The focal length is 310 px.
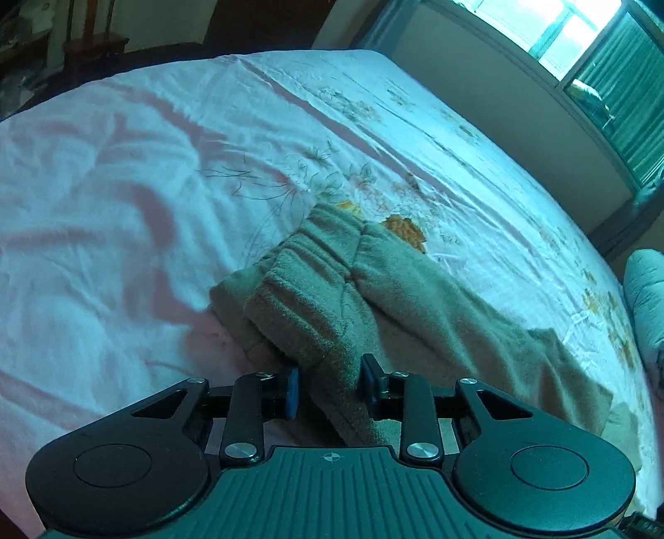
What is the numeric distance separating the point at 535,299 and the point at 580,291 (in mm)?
307

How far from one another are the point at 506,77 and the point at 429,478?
1743 mm

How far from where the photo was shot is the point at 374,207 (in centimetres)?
35.1

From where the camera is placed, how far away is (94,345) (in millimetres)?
140

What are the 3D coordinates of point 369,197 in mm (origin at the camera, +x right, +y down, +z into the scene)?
(45, -107, 358)

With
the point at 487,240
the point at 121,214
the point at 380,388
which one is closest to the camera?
the point at 380,388

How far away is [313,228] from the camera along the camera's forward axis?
0.624ft

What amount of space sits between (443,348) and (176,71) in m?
0.47

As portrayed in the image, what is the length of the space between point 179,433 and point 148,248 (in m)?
0.17

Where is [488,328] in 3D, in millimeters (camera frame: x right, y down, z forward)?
(136, 36, 244)

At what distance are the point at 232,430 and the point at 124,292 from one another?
151 millimetres

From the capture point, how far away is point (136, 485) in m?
0.04

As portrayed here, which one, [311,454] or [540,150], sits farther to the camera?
[540,150]

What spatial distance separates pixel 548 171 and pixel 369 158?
1.48 m

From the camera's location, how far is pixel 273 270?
0.15m

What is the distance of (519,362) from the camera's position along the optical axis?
25.6cm

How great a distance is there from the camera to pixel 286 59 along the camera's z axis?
49.9 centimetres

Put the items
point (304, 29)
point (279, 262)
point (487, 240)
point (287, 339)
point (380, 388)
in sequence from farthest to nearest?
point (304, 29)
point (487, 240)
point (279, 262)
point (287, 339)
point (380, 388)

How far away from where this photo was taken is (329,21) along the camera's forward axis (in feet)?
4.10

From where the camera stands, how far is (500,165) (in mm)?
787

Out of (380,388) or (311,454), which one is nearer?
(311,454)

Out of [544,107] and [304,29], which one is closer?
[544,107]

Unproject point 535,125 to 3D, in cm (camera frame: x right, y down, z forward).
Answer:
(104.8, -83.3, 117.8)
